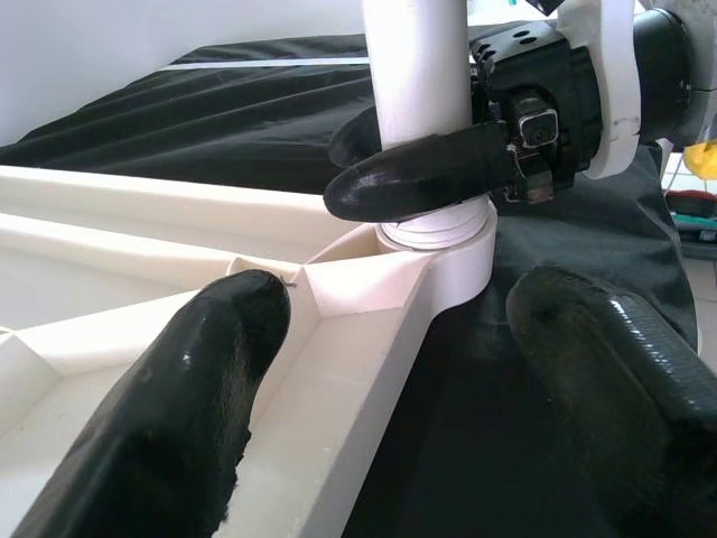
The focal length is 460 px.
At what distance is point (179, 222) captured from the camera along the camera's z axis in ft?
0.885

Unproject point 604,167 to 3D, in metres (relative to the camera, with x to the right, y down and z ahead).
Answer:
(0.088, -0.036, 0.160)

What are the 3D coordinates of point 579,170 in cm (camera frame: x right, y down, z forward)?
(8.2, -3.7, 16.7)

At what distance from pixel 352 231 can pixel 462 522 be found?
124mm

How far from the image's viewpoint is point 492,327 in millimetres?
203

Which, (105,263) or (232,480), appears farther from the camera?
(105,263)

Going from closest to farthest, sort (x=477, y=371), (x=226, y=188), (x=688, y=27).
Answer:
(x=688, y=27), (x=477, y=371), (x=226, y=188)

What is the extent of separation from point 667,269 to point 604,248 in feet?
0.097

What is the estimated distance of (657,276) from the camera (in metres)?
0.211

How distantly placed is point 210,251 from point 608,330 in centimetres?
18.0

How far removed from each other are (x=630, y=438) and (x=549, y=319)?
0.082 ft

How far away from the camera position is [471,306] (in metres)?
0.214

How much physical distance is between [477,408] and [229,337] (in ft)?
0.424

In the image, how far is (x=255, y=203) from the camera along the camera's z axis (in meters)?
0.242

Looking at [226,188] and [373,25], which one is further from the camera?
[226,188]

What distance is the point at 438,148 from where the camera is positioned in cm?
15.3

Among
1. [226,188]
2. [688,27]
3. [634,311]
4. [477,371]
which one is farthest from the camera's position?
[226,188]

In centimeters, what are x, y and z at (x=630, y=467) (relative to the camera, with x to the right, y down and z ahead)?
(3.9, 2.8, 6.4)

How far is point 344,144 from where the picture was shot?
0.205 metres

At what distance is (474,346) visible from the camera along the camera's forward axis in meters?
0.197

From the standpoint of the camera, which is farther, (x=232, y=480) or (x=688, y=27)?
(x=688, y=27)

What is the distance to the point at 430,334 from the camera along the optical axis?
0.207 m

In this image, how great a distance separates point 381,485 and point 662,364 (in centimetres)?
11.9
